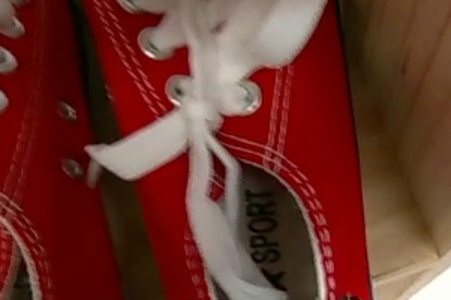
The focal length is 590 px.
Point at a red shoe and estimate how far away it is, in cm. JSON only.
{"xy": [209, 5], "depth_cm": 16.1}
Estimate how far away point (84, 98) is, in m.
0.19
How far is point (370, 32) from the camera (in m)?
0.20
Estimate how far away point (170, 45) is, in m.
0.16
